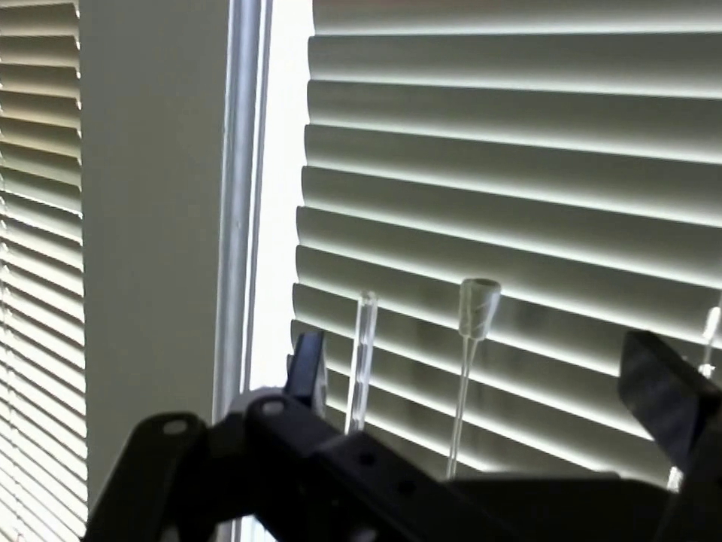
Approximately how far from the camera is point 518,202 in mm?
215

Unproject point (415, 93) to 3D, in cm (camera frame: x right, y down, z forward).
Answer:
(2.3, -7.5, 23.2)

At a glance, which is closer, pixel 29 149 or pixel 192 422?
pixel 192 422

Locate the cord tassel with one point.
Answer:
[477,309]

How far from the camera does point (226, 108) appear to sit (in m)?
0.265

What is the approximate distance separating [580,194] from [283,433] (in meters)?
0.146

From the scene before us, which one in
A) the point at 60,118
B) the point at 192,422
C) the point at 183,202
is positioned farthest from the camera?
the point at 60,118

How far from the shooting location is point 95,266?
349 millimetres

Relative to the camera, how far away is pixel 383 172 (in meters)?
0.249

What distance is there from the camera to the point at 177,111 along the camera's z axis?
0.286m

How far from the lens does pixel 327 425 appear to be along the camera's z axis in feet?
0.354

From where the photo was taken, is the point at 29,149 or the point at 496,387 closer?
the point at 496,387

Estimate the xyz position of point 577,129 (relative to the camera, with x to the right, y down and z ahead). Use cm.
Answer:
(7.8, -5.1, 19.8)

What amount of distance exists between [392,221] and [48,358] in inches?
13.66

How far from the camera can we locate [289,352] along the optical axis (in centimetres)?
30.3

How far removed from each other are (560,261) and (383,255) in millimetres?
81

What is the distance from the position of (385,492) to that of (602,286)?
14.8 cm

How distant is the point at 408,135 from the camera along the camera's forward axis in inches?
9.36
